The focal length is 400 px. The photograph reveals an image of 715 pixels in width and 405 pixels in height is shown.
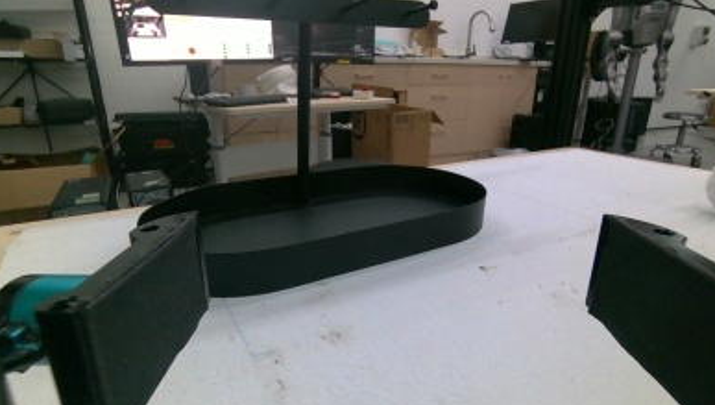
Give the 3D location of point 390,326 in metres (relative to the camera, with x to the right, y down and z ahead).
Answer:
(0.018, 0.069, 0.221)

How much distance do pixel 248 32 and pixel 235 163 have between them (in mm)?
603

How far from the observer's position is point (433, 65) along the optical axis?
10.148 ft

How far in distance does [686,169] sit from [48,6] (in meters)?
3.134

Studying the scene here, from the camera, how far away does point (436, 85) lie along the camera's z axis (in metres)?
3.170

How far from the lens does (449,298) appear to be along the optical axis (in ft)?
0.813

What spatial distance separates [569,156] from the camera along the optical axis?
0.649m

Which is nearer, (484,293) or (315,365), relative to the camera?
(315,365)

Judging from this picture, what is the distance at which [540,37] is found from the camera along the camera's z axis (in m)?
3.170

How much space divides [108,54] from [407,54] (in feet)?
6.619

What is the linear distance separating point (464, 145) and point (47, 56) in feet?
9.890

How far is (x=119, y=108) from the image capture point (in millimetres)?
2676

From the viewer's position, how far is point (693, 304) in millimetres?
65

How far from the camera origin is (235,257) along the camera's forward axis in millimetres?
239

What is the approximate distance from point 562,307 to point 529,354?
0.179 ft

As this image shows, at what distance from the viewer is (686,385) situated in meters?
0.066

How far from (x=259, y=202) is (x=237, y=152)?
1.627m

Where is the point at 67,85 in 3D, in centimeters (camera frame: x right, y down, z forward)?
(-188.8, -75.8, 257.6)

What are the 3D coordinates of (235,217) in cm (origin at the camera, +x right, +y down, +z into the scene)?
(-11.4, 1.4, 37.3)

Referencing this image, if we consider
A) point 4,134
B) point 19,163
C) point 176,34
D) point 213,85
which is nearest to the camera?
point 176,34

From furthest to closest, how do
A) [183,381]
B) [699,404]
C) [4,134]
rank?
[4,134] > [183,381] > [699,404]

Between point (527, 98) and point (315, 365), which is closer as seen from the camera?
point (315, 365)

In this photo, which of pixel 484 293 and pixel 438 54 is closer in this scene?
pixel 484 293
